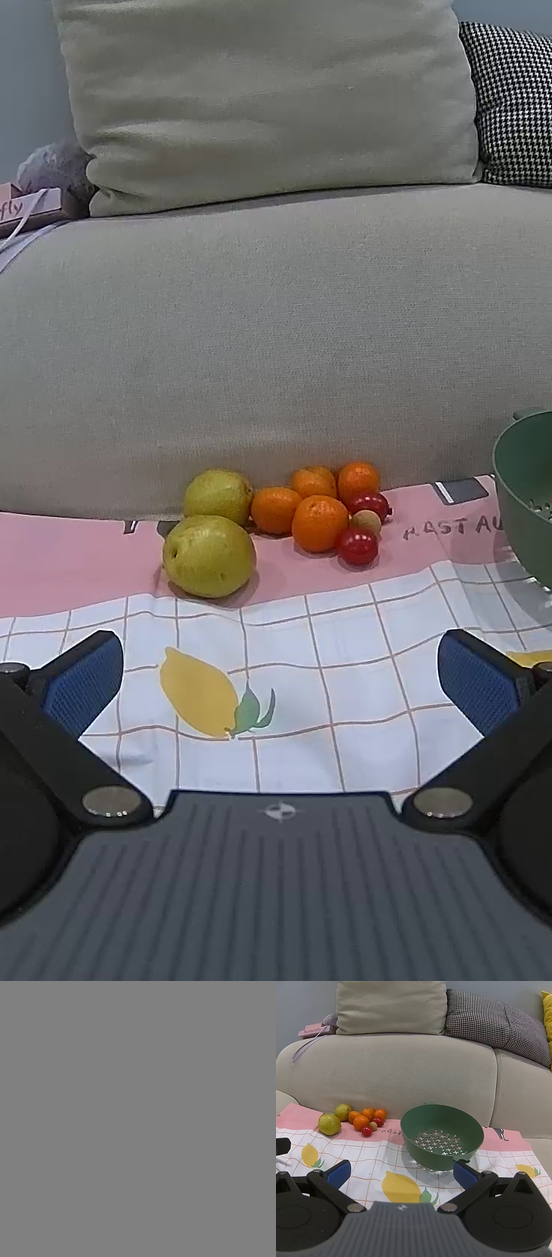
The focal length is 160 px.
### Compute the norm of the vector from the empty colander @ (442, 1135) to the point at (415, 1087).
Best guess: 17.3 cm.

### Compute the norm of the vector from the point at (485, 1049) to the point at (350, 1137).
Best guess: 53.1 cm.

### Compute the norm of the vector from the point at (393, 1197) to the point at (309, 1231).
Best guess: 27.5 cm.

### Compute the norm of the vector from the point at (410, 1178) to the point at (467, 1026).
Best guess: 51.2 cm.

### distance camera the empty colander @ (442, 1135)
Roughly 44.9 cm.

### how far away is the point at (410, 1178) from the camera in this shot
Depth: 32.8 cm.

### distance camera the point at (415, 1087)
Its depth is about 49.9 cm.

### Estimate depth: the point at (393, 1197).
The camera is 28.4 cm from the point at (393, 1197).

